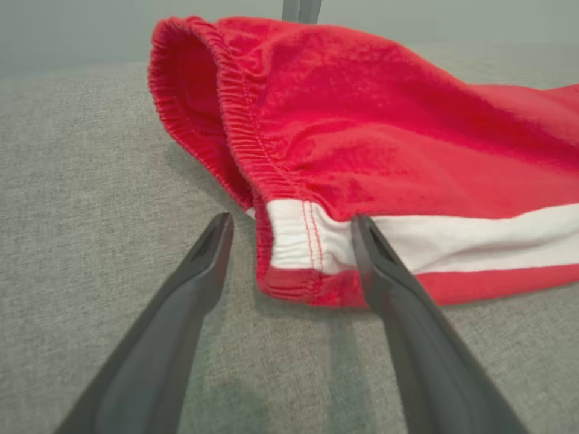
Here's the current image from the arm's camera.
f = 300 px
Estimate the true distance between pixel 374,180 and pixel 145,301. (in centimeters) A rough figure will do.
11 cm or so.

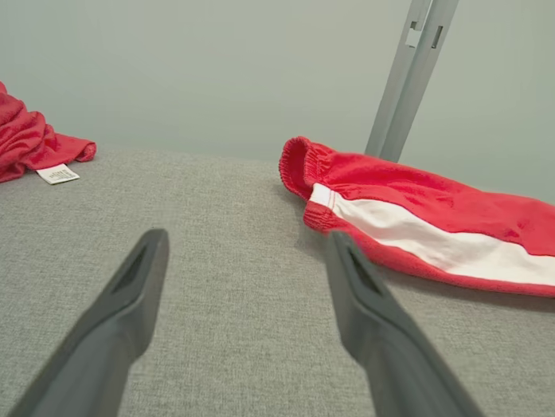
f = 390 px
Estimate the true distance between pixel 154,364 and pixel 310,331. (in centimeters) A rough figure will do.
9 cm or so.

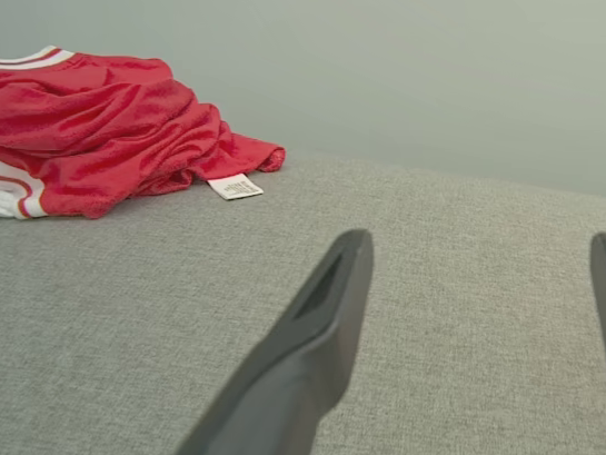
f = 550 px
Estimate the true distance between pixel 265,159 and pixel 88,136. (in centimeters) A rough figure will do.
11 cm or so.

